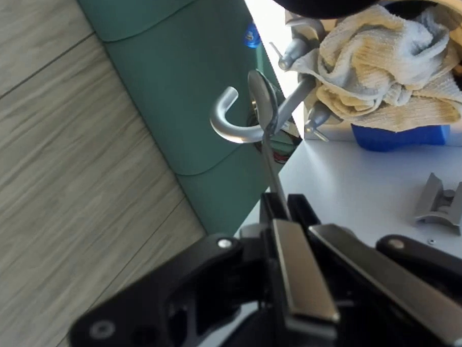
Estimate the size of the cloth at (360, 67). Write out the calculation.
Physical size ≈ 17.7 cm
Edge pixels: (292, 66), (452, 69)
Size in the image = sqrt((452 - 292)^2 + (69 - 66)^2) = 160 px
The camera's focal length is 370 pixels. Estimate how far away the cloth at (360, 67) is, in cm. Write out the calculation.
Distance = focal length * physical size / size in the image = 370 * 17.7 / 160 = 40.9 cm
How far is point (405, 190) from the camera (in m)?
0.462
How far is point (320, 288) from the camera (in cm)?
8.8
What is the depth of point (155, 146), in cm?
193.9
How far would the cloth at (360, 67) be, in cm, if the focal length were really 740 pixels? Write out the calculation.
Distance = focal length * physical size / size in the image = 740 * 17.7 / 160 = 81.9 cm
